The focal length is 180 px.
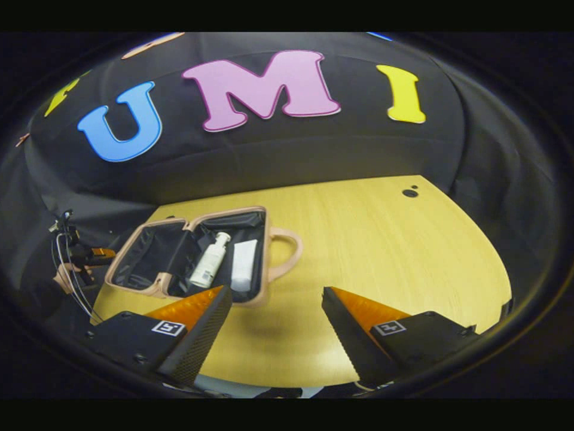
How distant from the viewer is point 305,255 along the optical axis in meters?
0.388

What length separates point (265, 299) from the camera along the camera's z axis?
0.296m

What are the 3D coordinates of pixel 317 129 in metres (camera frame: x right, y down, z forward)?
(0.091, -0.276, 0.444)

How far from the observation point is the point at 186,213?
0.591m

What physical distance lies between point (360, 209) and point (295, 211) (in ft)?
0.616

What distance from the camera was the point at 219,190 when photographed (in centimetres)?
60.9

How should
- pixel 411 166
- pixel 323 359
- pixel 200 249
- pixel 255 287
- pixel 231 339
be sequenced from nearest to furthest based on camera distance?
pixel 323 359, pixel 231 339, pixel 255 287, pixel 200 249, pixel 411 166

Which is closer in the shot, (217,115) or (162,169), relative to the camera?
(217,115)

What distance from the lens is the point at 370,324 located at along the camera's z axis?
0.073 m

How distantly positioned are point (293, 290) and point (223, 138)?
0.467m

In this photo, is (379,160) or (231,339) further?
(379,160)

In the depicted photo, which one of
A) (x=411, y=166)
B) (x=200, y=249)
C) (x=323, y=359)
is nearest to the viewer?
(x=323, y=359)

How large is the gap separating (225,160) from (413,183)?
2.274 ft

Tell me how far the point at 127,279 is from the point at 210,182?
45.7 cm

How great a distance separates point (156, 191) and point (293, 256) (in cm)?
59.0

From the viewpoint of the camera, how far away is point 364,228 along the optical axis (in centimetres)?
42.7

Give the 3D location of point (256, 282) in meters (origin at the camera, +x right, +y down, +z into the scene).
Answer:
(-0.060, 0.150, 0.335)

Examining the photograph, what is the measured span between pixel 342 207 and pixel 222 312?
46.2 cm

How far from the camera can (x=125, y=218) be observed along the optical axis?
54.0 cm

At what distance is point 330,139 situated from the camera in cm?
47.2

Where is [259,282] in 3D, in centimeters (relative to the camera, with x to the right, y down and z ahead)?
(-5.0, 14.3, 32.0)

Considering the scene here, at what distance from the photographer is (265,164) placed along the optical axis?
539 mm
